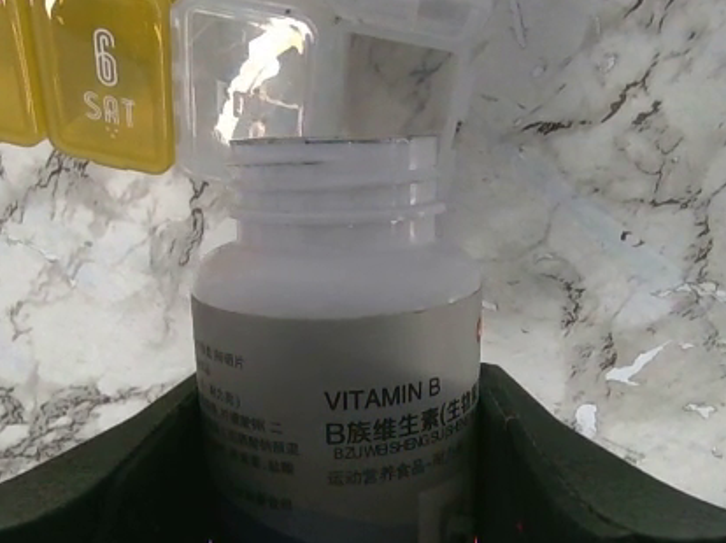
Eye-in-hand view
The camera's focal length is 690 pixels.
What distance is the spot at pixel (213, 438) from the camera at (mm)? The depth is 114 mm.
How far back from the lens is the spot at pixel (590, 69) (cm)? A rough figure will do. Its depth is about 14 cm.
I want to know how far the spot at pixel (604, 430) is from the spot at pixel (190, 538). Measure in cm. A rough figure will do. Somewhere around 14 cm.
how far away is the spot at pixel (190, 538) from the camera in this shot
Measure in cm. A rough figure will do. 11 cm from the camera.
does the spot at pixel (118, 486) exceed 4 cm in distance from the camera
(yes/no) Yes
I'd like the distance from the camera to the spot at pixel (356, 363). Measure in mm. Its depth is about 100 mm.
